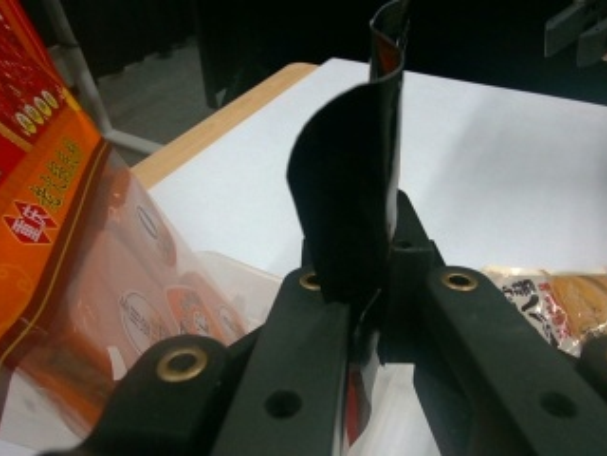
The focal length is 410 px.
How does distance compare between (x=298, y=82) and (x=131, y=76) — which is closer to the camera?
(x=298, y=82)

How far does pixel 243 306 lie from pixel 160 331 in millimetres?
139

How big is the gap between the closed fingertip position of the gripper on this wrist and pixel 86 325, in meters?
0.086

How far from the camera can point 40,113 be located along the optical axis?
7.13 inches

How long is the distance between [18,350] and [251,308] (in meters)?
0.204

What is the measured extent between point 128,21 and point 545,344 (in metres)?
2.596

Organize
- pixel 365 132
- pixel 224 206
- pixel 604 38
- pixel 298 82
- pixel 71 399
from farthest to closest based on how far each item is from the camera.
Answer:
pixel 298 82 > pixel 224 206 > pixel 604 38 > pixel 71 399 > pixel 365 132

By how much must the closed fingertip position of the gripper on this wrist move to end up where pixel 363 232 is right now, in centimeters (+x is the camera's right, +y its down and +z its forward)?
(-0.3, 0.5, -4.0)

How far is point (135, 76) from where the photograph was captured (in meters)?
2.300

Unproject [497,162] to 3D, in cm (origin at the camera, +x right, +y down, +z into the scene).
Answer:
(22.1, -7.4, 45.1)

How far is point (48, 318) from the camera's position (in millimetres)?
115

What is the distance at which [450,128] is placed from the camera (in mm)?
512

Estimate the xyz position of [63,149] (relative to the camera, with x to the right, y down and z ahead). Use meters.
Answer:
(-0.100, -0.033, 0.180)

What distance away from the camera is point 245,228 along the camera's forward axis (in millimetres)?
392

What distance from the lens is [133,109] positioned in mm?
2003

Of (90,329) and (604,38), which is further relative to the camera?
(604,38)

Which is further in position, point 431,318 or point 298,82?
point 298,82

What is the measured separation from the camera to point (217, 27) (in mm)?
1456

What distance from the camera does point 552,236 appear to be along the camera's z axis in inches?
14.23

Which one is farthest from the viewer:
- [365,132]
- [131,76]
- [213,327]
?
[131,76]

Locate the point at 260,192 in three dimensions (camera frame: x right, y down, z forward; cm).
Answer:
(-4.3, -3.6, 43.2)

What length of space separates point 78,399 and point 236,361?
0.078 metres

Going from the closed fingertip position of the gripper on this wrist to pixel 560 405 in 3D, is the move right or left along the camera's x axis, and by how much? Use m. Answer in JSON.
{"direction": "right", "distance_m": 0.019}

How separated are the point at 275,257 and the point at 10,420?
10.57 inches

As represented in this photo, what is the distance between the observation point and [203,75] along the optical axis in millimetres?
1606

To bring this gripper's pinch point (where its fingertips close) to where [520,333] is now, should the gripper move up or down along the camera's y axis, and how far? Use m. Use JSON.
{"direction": "down", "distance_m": 0.021}

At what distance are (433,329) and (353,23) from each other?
116.1 centimetres
